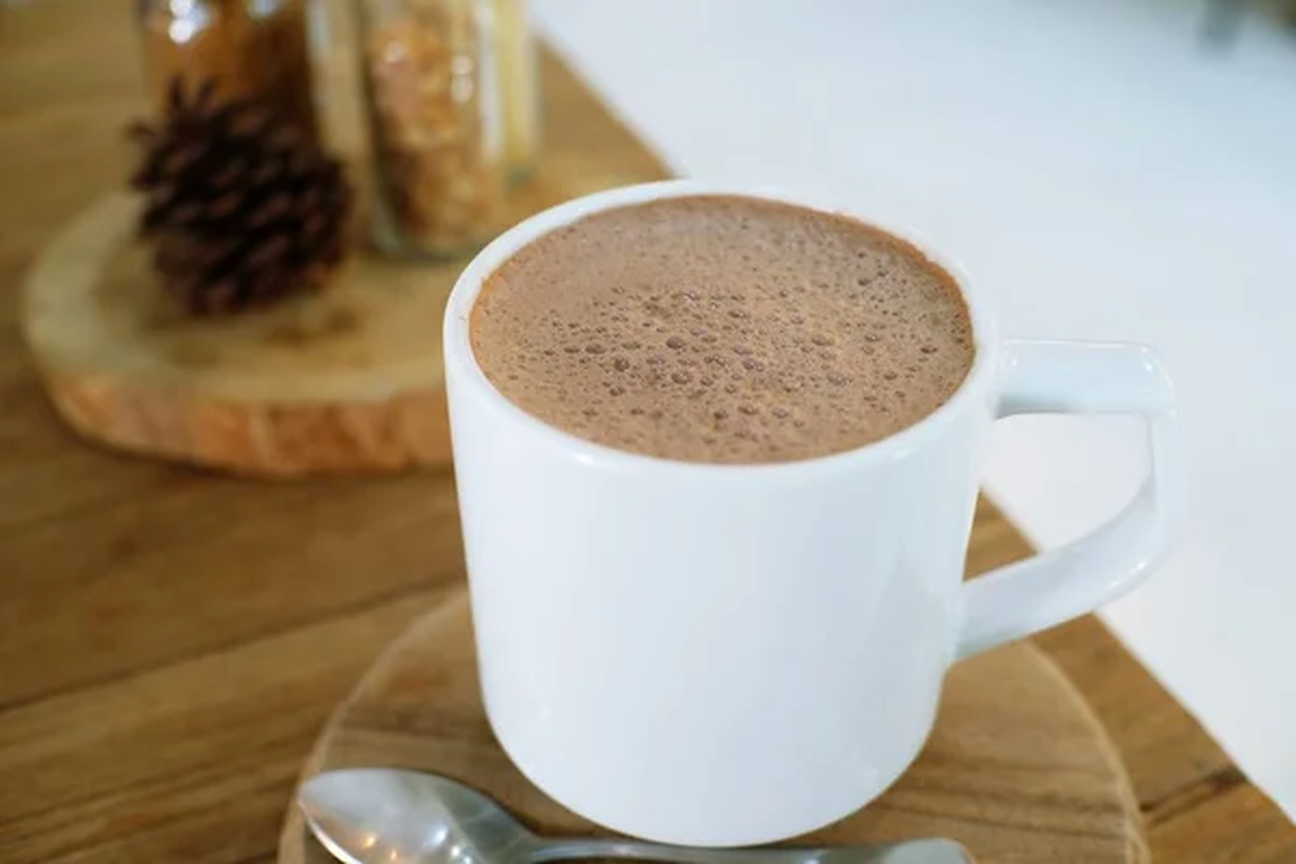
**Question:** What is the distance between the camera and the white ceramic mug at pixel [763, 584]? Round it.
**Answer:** Maybe 0.33 m.

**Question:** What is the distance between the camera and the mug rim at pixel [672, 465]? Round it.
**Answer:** Maybe 0.32 m.

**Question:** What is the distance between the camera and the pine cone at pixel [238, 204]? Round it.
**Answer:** Maybe 0.52 m.

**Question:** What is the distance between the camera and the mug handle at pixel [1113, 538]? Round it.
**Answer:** Maybe 0.37 m.

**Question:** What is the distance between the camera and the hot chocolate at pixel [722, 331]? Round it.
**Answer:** Maybe 0.35 m.

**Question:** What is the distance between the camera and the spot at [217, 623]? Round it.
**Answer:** Maybe 0.45 m.

